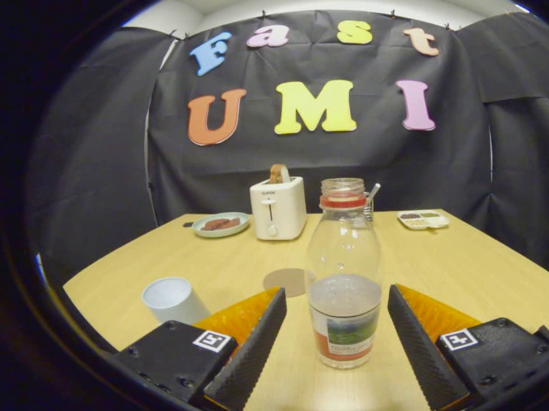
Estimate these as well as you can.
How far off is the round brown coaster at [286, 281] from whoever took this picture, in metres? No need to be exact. 0.35 metres.
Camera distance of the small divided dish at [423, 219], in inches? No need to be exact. 21 inches.
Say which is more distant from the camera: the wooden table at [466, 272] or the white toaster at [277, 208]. The white toaster.
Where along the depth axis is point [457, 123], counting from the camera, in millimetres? 643 millimetres.
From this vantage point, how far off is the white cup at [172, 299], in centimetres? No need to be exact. 18 centimetres.
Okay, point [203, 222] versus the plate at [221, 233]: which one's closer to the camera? The plate at [221, 233].
